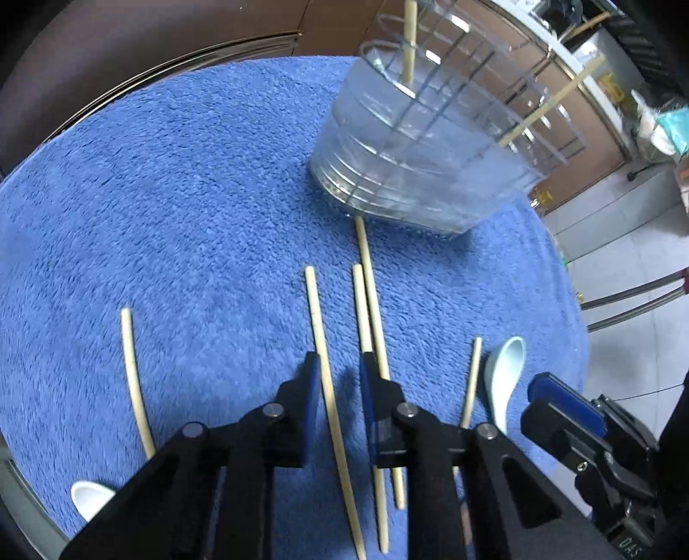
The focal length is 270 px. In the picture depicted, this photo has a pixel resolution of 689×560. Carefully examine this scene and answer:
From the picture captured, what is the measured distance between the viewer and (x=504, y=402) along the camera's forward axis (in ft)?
0.523

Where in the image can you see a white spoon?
(88, 495)

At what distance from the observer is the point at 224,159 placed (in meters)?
0.146

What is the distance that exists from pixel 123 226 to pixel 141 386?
8.9cm

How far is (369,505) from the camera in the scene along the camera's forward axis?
0.375 feet

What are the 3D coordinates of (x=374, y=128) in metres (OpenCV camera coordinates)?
(0.015, -0.074, 0.105)

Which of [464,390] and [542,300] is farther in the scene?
[542,300]

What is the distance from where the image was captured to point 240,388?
0.373 ft

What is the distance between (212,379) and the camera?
0.110 metres

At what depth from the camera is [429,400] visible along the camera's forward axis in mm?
149

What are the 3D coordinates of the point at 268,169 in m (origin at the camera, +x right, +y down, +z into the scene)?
(-0.048, -0.079, 0.156)

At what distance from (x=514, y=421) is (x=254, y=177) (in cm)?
27.8

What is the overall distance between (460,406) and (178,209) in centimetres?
21.8

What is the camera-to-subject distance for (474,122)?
91 millimetres

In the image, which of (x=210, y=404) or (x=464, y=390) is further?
(x=464, y=390)

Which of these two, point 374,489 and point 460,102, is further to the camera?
point 374,489

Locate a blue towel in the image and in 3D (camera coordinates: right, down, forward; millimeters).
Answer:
[172, 194], at (-101, -57, 126)

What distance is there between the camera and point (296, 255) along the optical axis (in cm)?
14.5

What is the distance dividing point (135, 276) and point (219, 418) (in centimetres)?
8.4
